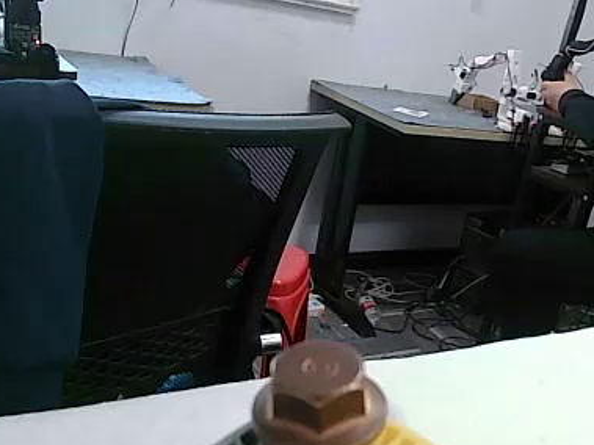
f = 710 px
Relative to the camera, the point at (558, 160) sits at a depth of 7 ft.
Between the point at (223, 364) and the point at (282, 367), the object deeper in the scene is the point at (223, 364).
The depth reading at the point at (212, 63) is 7 ft.
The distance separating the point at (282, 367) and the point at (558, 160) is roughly 7 ft.
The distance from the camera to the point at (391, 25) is 8 ft.
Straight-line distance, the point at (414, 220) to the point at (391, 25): 2 ft.
